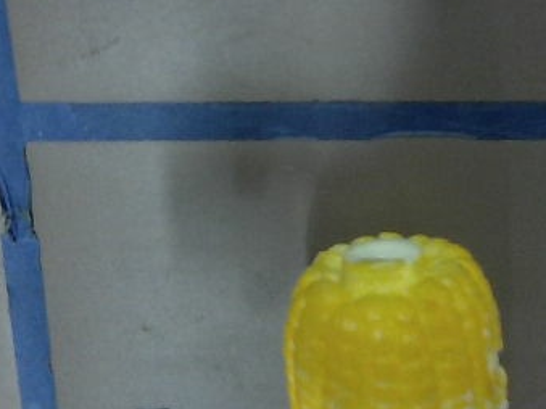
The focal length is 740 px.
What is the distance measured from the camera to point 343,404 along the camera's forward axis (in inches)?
6.25

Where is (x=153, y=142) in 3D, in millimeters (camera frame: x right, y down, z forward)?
(-30, -16, 189)

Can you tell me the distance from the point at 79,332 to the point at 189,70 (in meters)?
0.079

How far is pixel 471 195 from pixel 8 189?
0.118 meters

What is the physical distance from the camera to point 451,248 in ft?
0.563

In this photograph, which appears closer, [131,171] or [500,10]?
[500,10]

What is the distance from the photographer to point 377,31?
6.90 inches

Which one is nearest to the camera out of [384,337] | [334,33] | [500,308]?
[384,337]

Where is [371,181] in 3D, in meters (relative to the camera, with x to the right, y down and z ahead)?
(0.025, -0.006, 0.189)

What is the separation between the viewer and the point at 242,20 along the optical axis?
17.7 centimetres

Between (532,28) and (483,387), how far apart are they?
0.276 feet

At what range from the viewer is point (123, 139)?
0.190 meters

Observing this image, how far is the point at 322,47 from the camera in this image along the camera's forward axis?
178mm

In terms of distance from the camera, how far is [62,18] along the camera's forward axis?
0.592 ft

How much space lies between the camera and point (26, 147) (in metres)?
0.192

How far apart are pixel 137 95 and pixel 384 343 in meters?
0.085

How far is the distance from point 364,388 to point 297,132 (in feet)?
0.212

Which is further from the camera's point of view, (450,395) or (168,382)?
(168,382)

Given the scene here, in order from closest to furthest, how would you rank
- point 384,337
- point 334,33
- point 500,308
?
point 384,337, point 334,33, point 500,308

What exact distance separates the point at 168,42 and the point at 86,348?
0.288 ft

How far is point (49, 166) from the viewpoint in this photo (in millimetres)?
194

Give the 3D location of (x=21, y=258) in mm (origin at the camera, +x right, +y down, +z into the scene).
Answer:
(-65, 14, 203)

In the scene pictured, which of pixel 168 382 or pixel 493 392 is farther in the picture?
pixel 168 382
